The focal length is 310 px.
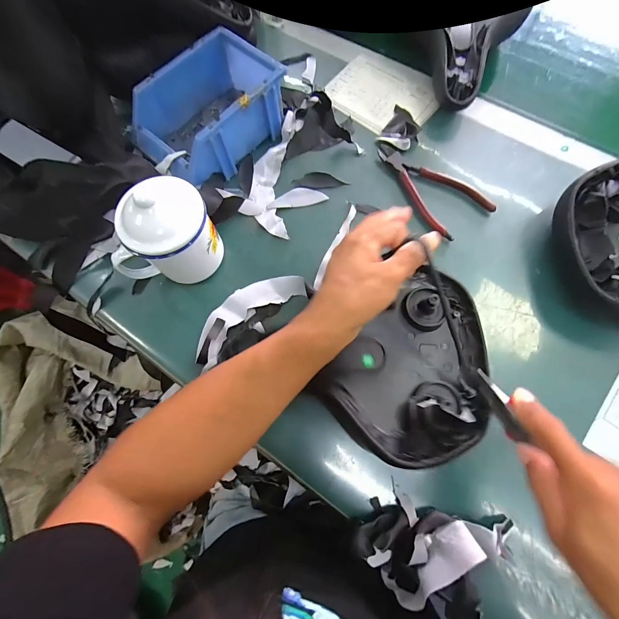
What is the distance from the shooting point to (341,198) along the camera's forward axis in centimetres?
39.5

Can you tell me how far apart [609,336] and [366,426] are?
11.37 inches

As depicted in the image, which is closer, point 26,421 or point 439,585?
point 439,585

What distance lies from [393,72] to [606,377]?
0.484 meters

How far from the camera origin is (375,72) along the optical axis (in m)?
0.464

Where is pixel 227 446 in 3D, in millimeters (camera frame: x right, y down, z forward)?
(-62, 104, 233)

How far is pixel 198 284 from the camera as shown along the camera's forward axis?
14.56 inches

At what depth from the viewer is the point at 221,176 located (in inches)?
15.94

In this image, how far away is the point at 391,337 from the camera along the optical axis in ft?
0.970

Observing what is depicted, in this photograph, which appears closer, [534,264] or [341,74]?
[534,264]

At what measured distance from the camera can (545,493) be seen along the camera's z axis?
20.0 centimetres

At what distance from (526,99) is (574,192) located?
0.843 feet

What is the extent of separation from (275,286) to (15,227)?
1.134 feet

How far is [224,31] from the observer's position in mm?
396

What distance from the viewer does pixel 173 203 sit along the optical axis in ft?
0.950

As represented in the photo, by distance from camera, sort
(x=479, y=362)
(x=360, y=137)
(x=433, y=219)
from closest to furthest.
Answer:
(x=479, y=362) < (x=433, y=219) < (x=360, y=137)

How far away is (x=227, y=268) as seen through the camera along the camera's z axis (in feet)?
1.233

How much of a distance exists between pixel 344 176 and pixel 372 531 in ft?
1.289

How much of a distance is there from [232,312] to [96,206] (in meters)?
0.215

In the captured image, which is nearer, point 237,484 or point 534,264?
point 534,264

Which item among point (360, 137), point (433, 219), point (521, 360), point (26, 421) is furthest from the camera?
point (26, 421)

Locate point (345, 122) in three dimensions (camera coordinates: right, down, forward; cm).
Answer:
(5.1, -26.1, 43.3)

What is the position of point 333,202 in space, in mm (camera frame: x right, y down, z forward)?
(31, -136, 394)
